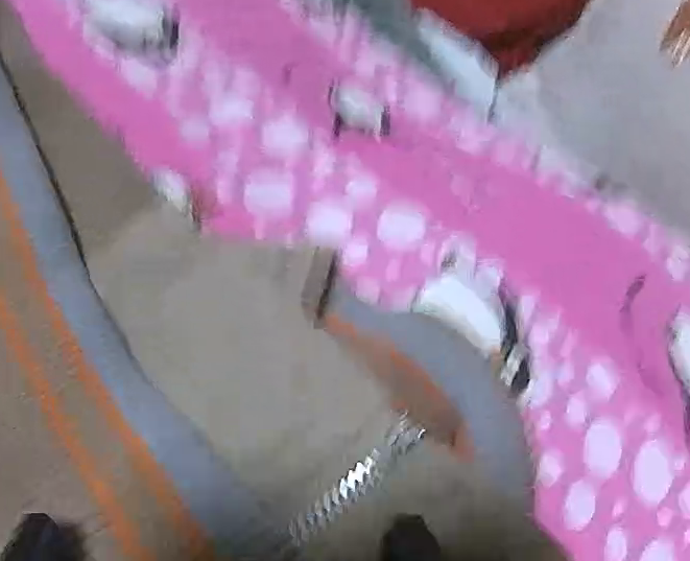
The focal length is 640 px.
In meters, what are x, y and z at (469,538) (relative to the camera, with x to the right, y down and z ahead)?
(0.028, 0.054, 0.128)

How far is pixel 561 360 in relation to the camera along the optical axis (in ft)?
0.71

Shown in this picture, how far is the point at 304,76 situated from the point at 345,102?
0.90 inches

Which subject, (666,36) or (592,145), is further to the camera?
(592,145)

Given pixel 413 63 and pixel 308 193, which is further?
pixel 413 63

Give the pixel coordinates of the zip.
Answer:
(364, 470)

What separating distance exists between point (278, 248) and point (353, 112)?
12.0cm

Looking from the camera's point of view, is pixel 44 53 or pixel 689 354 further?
pixel 689 354

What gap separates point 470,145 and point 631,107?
0.24 m

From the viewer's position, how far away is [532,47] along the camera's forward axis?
21.25 inches

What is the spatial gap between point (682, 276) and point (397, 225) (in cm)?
14.1

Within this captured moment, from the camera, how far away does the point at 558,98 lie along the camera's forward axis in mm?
511

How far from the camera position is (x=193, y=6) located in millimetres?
280

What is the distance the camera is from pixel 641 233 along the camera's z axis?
279 mm

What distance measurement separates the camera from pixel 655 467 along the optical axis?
200 mm

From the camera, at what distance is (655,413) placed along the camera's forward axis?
0.704 feet

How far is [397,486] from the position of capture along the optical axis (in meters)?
0.13

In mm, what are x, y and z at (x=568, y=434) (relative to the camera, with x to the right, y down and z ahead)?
(75, 48, 199)
